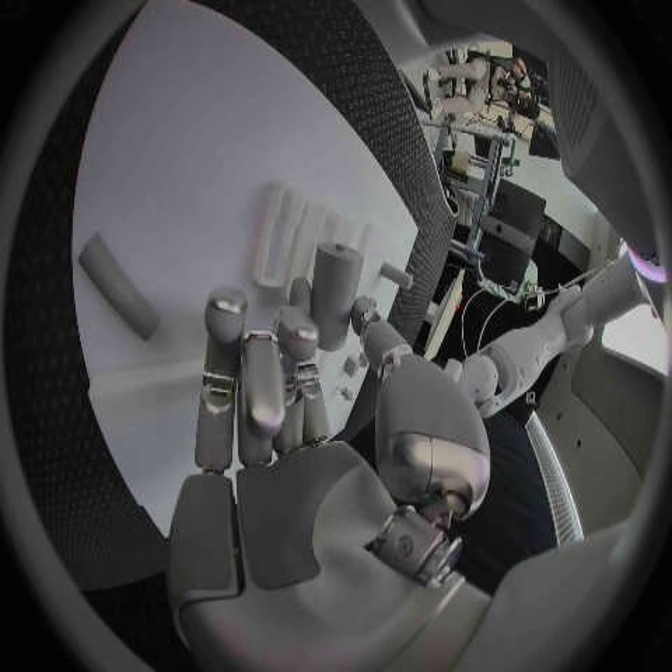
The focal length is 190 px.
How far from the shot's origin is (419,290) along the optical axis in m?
0.432

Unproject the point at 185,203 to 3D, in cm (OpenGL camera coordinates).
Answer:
(-7.5, 5.4, -7.1)

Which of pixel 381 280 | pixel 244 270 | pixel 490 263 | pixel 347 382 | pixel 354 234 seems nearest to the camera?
pixel 244 270

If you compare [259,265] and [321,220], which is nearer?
[259,265]

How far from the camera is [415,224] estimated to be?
0.277 metres

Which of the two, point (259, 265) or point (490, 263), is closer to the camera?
point (259, 265)

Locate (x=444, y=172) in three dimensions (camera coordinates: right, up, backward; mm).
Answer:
(707, 811, -886)

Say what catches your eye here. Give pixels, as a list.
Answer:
- upright grey cylinder [335,293]

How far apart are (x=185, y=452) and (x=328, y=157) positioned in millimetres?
225

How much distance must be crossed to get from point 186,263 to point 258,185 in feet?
0.183

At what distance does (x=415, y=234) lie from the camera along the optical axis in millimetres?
292

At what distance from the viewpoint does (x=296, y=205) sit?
0.119 m

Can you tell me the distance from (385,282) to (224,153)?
0.778 feet

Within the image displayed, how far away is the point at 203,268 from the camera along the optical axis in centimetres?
9.3

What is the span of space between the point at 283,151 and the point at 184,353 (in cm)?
12.2

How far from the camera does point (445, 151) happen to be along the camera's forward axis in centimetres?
84.6

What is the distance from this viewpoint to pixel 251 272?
0.117 metres

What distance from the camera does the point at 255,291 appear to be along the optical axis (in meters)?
0.126
